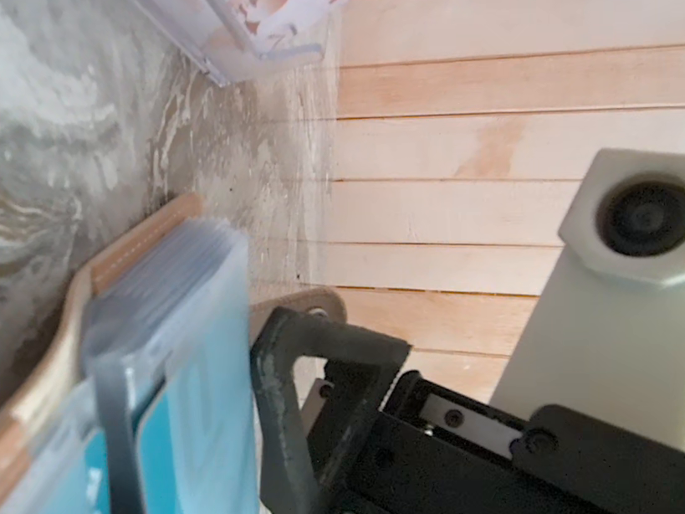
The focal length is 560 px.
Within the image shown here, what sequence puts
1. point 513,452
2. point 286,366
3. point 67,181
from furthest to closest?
point 513,452 → point 286,366 → point 67,181

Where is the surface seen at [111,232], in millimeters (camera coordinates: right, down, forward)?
(-45, -5, 103)

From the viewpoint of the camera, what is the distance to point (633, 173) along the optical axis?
7.45 inches

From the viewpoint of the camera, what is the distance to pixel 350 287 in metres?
0.720

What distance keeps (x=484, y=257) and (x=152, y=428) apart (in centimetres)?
66.2

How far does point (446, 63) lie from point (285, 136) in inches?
17.47

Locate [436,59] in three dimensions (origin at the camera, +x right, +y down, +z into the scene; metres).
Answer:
(0.091, -0.203, 0.706)

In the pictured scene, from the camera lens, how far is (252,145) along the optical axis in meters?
0.227

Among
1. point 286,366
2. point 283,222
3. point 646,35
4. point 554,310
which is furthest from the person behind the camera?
point 646,35

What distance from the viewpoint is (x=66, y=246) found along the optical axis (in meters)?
0.086

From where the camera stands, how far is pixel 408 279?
0.718 m

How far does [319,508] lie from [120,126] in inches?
4.77

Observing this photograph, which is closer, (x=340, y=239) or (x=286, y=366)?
(x=286, y=366)

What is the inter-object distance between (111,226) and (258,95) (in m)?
0.139

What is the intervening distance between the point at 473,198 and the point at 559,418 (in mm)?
552

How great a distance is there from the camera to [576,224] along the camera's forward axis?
19.3 centimetres

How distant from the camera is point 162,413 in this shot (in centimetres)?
8.1

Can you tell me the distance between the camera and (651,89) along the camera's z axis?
0.704 m

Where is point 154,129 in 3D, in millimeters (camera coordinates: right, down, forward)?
(-43, -27, 124)

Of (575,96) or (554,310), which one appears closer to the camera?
(554,310)

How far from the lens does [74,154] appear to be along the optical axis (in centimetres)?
8.9

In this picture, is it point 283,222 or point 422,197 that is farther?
point 422,197

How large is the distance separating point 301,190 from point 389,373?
0.689 ft
